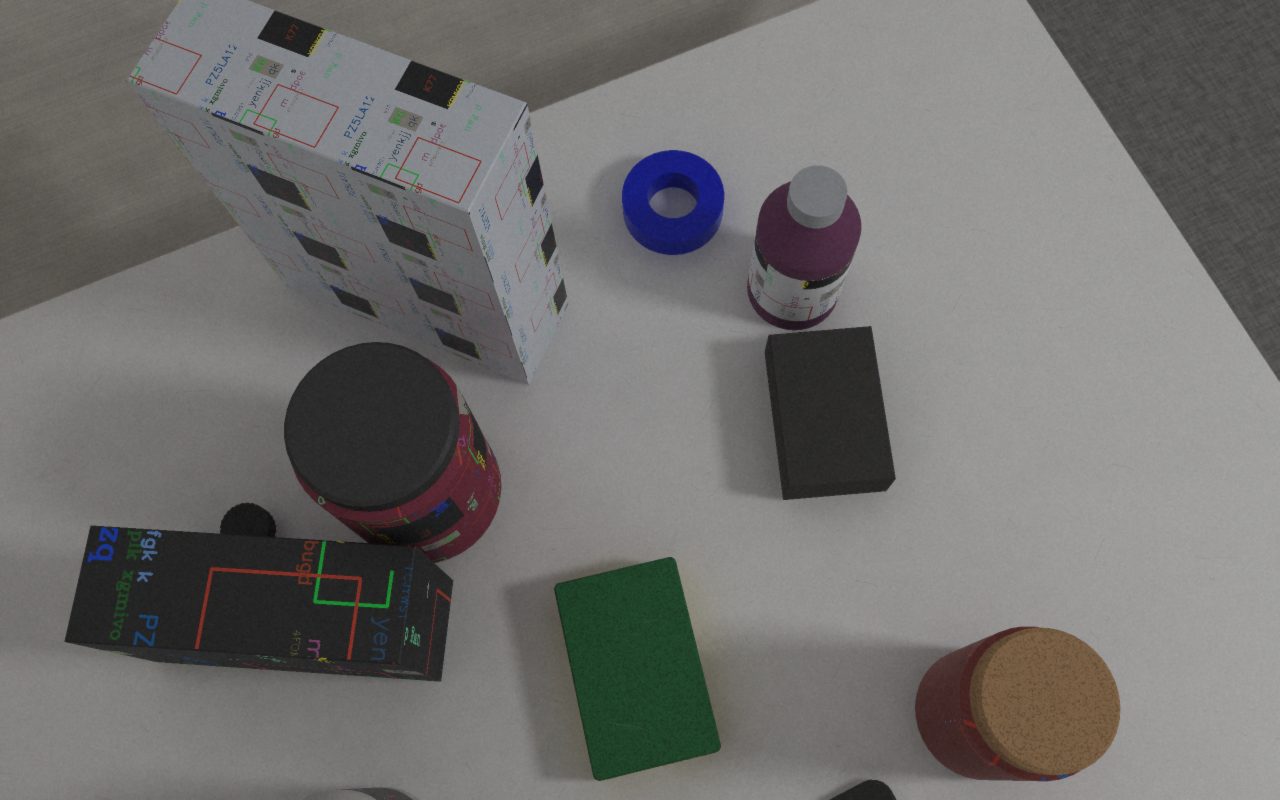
distance from camera to the jar at pixel column 1019, row 706 = 50.0 cm.
further back: the box at pixel column 366, row 177 or point column 1102, row 515 = Point column 1102, row 515.
point column 588, row 734 range from camera = 59.3 cm.
closer to viewer point column 1125, row 54 vs point column 422, row 788 = Point column 422, row 788.
range to the sponge at pixel column 636, row 669 = 60.3 cm.
